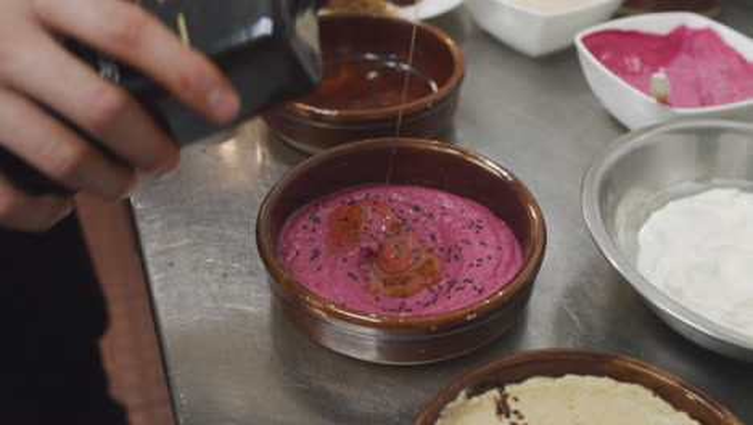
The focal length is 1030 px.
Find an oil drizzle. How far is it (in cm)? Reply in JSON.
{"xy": [385, 250], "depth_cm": 54.5}
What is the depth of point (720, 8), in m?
0.799
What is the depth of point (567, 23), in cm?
73.6
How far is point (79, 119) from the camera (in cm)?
38.7
